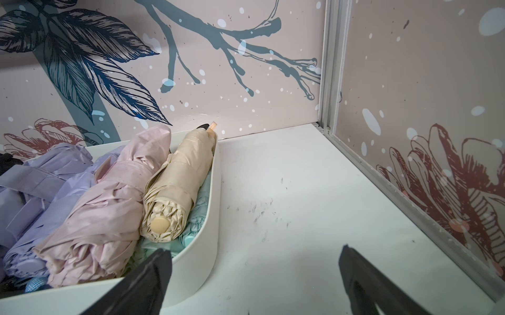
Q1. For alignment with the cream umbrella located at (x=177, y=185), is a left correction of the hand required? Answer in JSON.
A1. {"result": true}

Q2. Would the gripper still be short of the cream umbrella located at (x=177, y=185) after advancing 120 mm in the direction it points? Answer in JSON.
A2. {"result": false}

